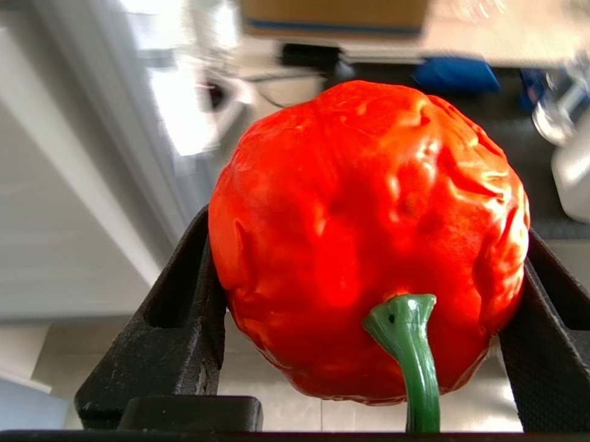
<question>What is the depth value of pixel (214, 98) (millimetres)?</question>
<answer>About 520 mm.</answer>
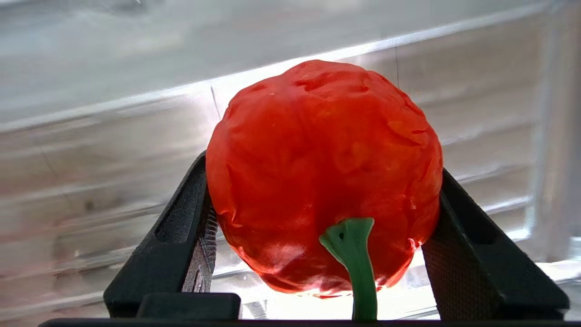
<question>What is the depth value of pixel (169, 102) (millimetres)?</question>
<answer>About 206 mm.</answer>
